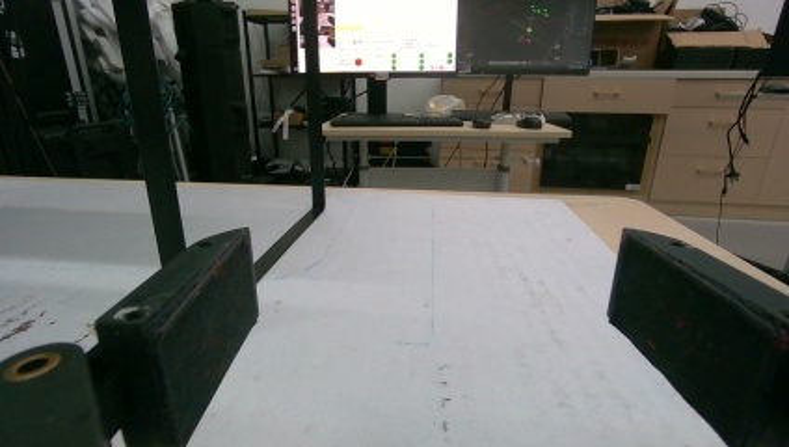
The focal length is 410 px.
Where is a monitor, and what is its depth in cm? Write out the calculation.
Location: (521, 36)
Edge pixels: (458, 37), (590, 37)
Size in the image = 590 - 458 = 132 px
Physical size ≈ 45.9 cm
Distance = focal length · physical size / size in the image = 410 · 45.9 / 132 = 142.6 cm
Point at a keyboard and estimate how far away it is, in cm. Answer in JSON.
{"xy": [348, 120], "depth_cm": 138.1}
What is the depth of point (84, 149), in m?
1.675
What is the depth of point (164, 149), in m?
0.147
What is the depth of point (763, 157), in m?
2.165
